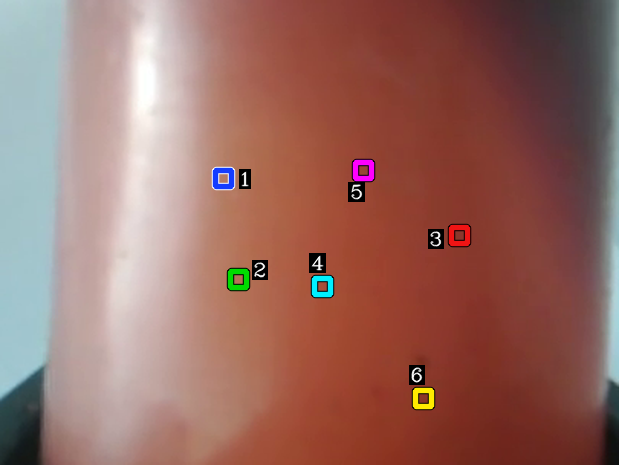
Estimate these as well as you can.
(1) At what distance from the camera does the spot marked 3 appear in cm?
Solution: 7.4 centimetres.
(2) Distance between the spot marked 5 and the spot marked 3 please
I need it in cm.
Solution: 1.2 centimetres.
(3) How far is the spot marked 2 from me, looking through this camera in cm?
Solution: 7.2 centimetres.
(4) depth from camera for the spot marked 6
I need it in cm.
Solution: 7.3 centimetres.
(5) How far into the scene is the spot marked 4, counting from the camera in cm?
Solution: 7.1 centimetres.
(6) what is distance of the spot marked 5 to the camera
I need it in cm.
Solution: 7.2 centimetres.
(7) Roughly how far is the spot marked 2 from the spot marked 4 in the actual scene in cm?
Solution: 0.8 centimetres.
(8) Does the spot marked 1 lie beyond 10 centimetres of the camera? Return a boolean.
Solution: False
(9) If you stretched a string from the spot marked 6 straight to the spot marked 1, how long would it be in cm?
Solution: 2.9 centimetres.
